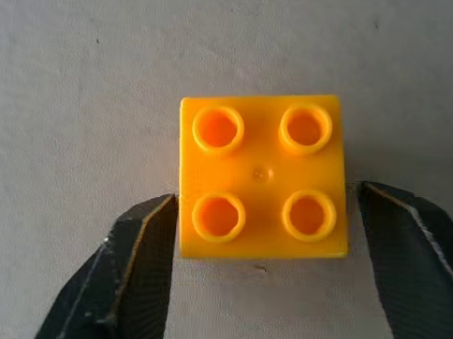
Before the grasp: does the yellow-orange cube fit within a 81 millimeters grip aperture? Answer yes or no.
Yes.
